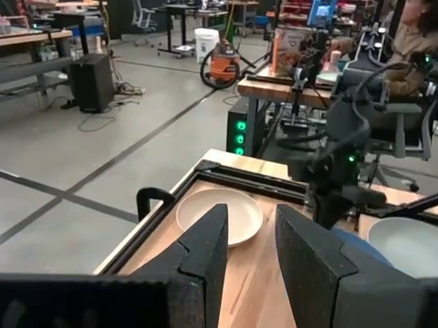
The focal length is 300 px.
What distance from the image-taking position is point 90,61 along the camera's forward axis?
10.849 ft

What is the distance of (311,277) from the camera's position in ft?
0.232

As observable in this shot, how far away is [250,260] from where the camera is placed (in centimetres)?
60.5

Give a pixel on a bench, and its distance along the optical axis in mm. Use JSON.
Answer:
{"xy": [289, 89], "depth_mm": 1674}

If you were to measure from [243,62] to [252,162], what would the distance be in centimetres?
401.2

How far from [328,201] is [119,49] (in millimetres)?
6580

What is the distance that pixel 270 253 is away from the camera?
0.623 meters

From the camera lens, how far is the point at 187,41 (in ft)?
19.758

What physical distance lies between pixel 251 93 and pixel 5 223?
174.4 centimetres

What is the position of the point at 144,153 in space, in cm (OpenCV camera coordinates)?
(-68.1, -9.6, 273.5)

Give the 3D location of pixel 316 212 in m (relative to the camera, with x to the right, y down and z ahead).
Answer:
(0.163, 0.081, 0.491)

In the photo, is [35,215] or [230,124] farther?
[230,124]

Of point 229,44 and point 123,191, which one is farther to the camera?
point 229,44

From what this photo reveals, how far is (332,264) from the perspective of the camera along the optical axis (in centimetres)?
6.3

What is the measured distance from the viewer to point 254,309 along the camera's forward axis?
0.512 m

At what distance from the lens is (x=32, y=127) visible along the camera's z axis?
3132 mm

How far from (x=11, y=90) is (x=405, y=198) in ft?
12.807
